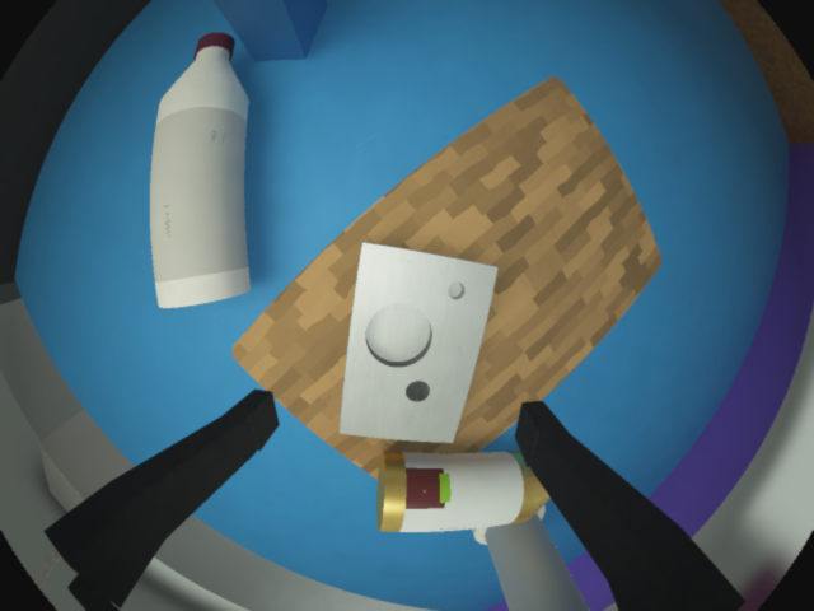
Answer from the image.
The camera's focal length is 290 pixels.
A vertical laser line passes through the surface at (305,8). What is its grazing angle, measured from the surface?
0 deg.
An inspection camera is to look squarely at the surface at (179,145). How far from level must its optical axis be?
76 deg.
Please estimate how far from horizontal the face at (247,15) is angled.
90 deg.
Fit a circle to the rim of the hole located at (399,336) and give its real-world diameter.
4.0 cm.
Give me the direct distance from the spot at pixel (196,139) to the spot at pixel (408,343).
17.9 cm.
